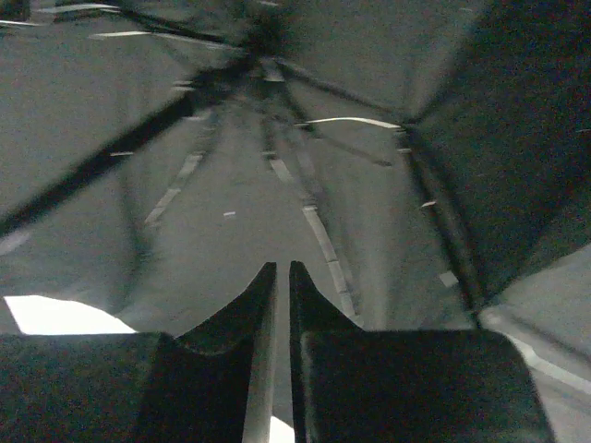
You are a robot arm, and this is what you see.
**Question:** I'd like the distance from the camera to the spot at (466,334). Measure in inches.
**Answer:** 1.3 in.

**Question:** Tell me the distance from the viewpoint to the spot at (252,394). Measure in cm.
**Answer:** 7.5 cm.

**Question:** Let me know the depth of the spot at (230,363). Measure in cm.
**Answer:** 5.3 cm.

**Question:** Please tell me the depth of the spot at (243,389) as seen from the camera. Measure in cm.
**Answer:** 6.4 cm.

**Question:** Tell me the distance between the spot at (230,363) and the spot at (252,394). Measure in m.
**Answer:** 0.026 m.

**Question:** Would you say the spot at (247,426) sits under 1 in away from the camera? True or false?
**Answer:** False.

